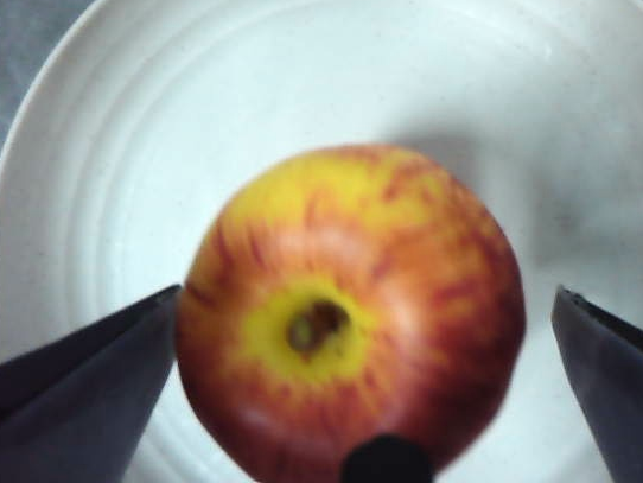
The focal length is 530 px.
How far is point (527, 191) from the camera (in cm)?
14.6
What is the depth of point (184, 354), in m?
0.103
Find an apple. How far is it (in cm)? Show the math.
Pixel: (351, 307)
Endpoints: (175, 335), (521, 291)
Apparent size = sqrt((521 - 175)^2 + (335 - 291)^2) = 349 px
True size: about 6.7 cm
Depth = focal length * true size / apparent size = 530 * 6.7 / 349 = 10.2 cm
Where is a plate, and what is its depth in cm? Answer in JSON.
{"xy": [464, 38], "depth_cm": 14.6}
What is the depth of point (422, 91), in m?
0.150
